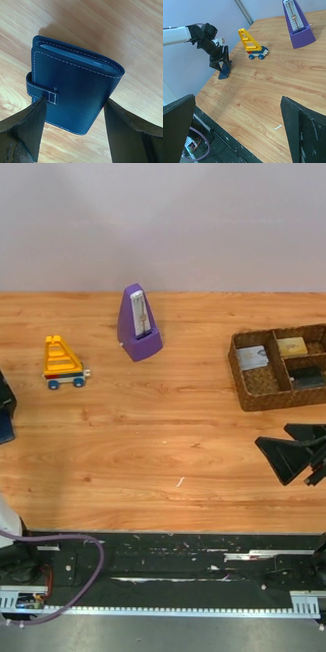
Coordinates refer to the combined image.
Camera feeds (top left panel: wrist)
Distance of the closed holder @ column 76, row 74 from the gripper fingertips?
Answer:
about 39mm
